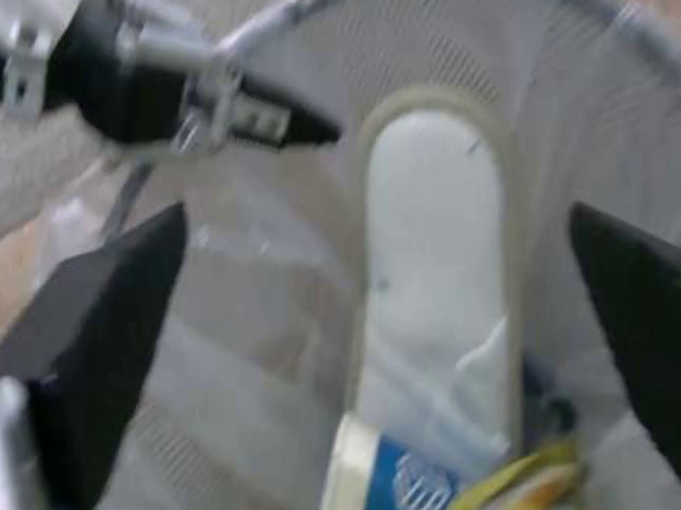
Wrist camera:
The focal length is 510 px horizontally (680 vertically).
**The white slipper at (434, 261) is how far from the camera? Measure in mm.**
~255 mm

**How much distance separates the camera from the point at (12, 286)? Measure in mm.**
~582 mm

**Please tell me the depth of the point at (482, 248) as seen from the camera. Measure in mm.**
~246 mm

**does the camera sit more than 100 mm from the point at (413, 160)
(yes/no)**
Yes

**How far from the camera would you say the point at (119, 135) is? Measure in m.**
~0.177 m

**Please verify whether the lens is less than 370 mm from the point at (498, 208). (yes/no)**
Yes

